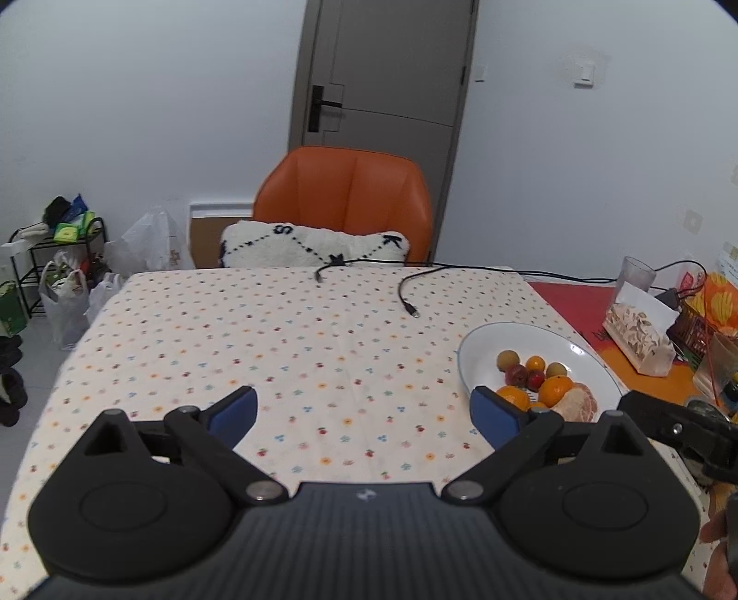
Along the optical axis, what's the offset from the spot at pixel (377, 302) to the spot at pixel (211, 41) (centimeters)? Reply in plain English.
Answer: 62 cm behind.
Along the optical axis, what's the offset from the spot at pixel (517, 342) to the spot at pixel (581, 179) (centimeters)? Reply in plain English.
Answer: 53 cm behind.
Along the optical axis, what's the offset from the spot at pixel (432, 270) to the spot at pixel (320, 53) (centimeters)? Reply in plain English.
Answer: 66 cm behind.
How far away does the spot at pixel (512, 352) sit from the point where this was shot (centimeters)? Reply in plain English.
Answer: Maybe 36 cm.
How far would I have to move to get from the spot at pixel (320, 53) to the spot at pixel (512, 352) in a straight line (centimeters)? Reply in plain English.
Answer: My estimate is 157 cm.
